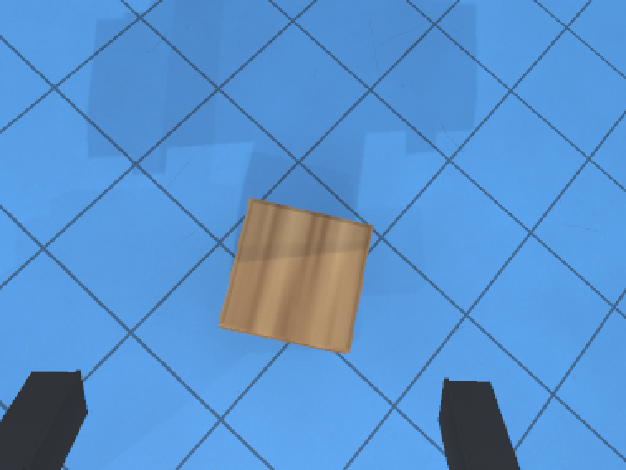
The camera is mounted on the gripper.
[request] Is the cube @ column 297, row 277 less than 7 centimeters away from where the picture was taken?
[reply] No.
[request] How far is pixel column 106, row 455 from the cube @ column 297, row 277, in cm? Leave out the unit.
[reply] 7.5
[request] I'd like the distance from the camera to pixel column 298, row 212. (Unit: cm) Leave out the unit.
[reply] 16.0
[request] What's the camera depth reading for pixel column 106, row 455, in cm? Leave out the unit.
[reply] 17.7
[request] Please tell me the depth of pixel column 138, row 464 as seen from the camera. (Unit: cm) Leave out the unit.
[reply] 17.7
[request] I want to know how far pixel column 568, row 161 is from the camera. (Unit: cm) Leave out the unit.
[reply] 20.8
